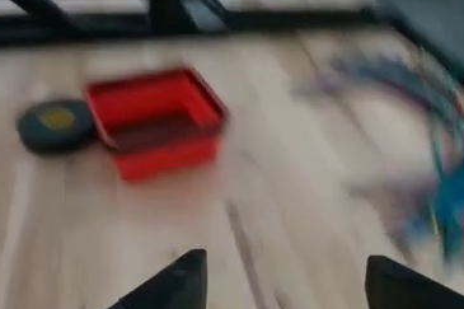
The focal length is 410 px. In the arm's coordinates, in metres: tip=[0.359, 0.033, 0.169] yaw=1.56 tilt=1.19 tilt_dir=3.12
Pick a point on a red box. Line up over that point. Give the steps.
Red box: at (156, 109)
Going straight down, the gripper lands: below the image
Error right in the image ≈ -0.108 m
Error up in the image ≈ 0.322 m
Image right, in the arm's axes = (cos(yaw), sin(yaw)) = (cos(1.56), sin(1.56)) = (0.011, 1.000)
Image up, in the arm's axes = (-sin(yaw), cos(yaw)) = (-1.000, 0.011)
Move = error right · image right + error up · image up = -0.108 · (0.011, 1.000) + 0.322 · (-1.000, 0.011) = (-0.323, -0.104) m
New position = tip + move = (0.359, 0.033) + (-0.323, -0.104) = (0.036, -0.071) m
Distance to move = √((-0.323)² + (-0.104)²) = 0.339 m
Lined up to begin with (within 0.02 m)? 0.339 ≥ 0.02, so no
